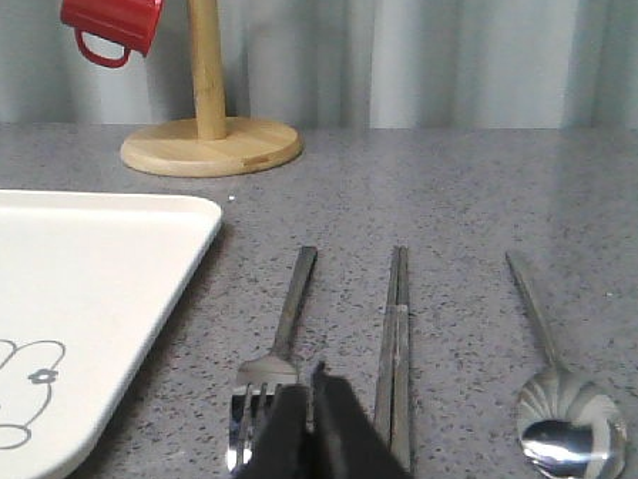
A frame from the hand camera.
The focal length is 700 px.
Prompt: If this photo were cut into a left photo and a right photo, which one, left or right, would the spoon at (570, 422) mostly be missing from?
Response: Left

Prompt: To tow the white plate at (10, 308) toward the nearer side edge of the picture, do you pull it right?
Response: No

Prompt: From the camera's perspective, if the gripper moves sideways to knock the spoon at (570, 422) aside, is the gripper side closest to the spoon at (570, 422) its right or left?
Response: Right

